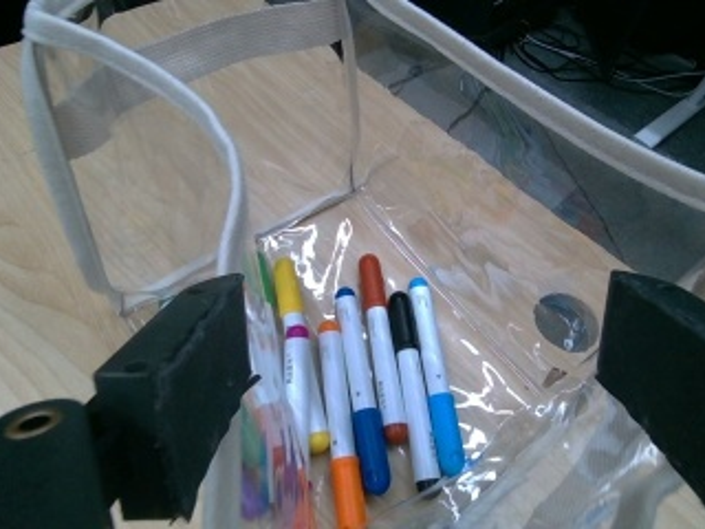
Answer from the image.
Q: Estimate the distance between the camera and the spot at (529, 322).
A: Around 0.345 meters.
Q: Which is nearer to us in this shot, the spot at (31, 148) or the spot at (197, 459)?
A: The spot at (197, 459).
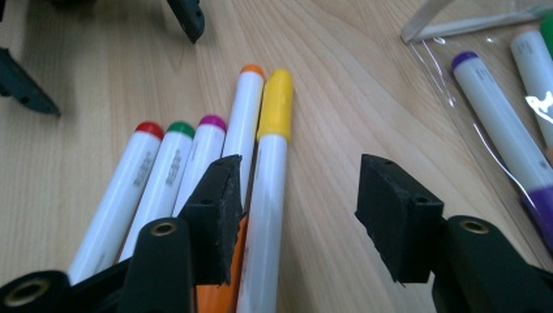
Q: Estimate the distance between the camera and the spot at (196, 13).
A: Around 0.176 meters.
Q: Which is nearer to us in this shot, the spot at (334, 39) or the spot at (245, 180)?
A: The spot at (245, 180).
